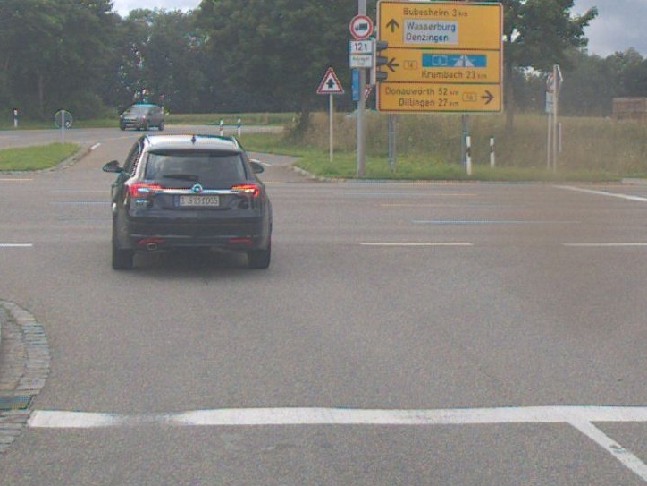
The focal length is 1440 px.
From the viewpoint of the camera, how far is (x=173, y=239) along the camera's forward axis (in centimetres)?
1566

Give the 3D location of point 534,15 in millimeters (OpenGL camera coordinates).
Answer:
(7865, 8015, -52975)

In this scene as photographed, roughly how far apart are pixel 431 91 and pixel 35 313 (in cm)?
2592

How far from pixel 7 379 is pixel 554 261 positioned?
10198 mm

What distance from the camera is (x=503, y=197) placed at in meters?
30.4

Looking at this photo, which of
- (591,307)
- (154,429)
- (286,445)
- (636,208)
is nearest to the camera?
(286,445)

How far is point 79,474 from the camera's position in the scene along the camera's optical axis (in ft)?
22.6

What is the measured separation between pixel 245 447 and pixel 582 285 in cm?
905

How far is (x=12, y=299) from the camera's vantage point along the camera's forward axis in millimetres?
13925

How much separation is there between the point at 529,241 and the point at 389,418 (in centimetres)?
1269

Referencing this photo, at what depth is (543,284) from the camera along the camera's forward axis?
16.0m

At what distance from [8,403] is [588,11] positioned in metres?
49.3

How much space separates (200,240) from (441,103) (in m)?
23.1

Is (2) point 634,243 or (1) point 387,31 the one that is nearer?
(2) point 634,243

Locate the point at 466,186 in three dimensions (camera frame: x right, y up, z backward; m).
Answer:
(3.38, 1.26, -34.18)

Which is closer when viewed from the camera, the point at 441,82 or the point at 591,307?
the point at 591,307

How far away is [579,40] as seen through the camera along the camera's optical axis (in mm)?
55909

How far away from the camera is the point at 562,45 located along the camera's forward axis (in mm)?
54418

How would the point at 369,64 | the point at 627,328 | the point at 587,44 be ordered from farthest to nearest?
the point at 587,44 → the point at 369,64 → the point at 627,328

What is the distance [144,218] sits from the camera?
51.6 feet

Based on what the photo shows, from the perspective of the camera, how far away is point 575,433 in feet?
26.1

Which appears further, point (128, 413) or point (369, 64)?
point (369, 64)

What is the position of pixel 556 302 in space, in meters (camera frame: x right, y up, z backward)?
(2.32, -0.56, -14.33)
